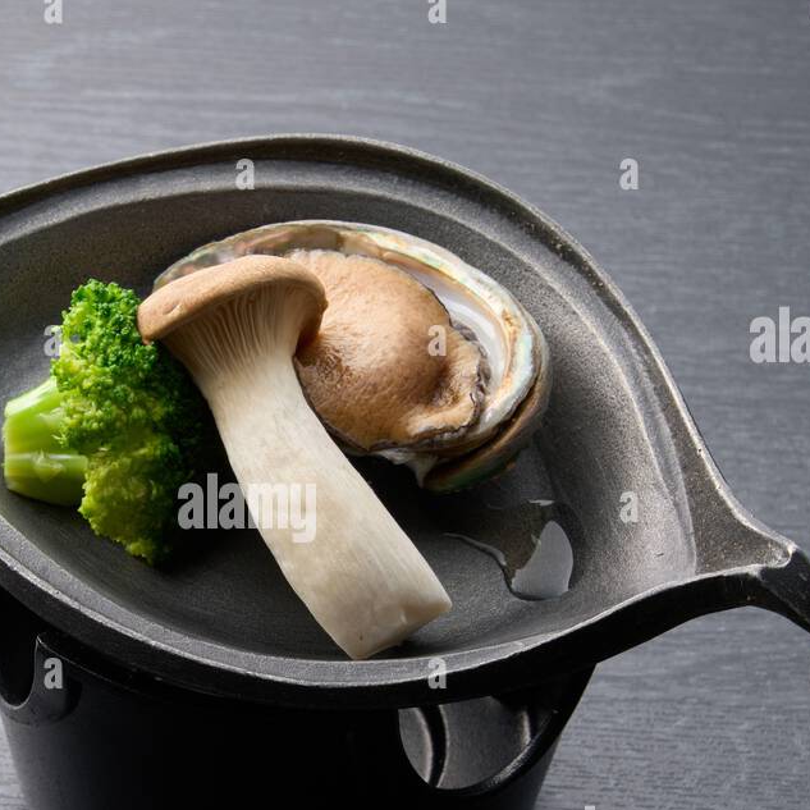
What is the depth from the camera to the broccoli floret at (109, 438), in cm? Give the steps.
Opposite edges: (133, 291), (21, 496)
Actual size across the line of sight ≈ 4.9 cm
Apparent size = √((133 - 21)² + (496 - 291)²) = 234 px
Focal length ≈ 2380 px
Depth = focal length · actual size / apparent size = 2380 · 4.9 / 234 = 49.8 cm
